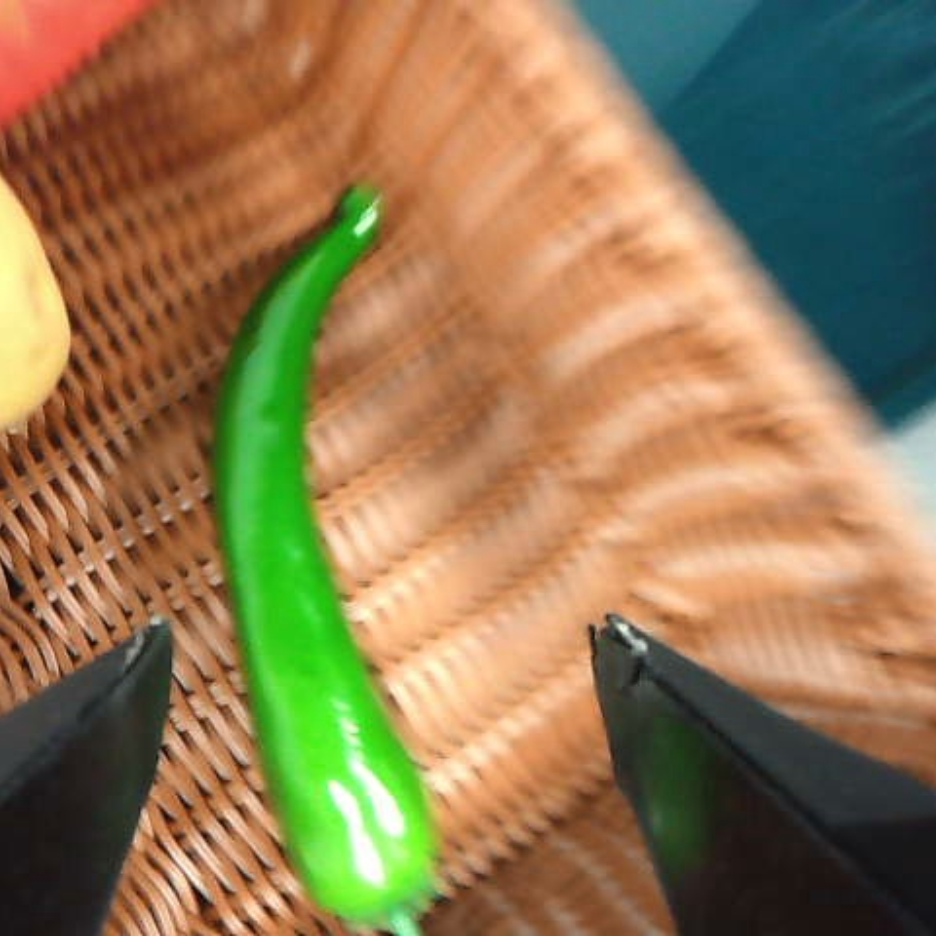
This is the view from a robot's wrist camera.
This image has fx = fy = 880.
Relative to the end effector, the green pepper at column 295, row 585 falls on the left.
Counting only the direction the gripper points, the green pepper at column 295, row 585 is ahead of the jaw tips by 5 cm.
